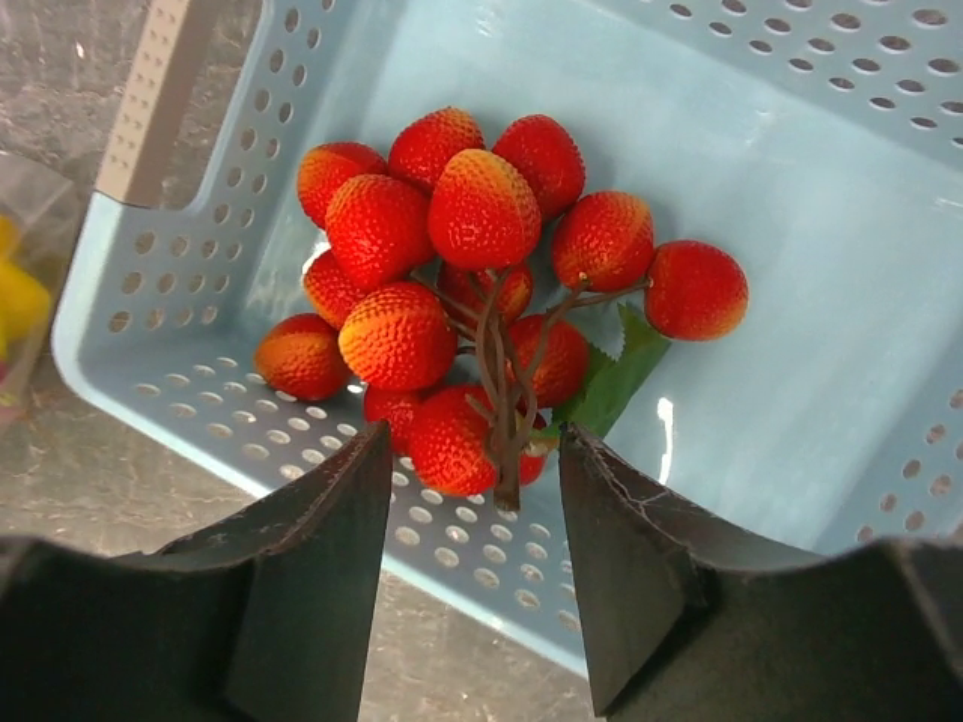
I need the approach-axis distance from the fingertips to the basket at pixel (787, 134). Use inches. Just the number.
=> 4.8
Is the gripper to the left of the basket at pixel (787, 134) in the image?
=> yes
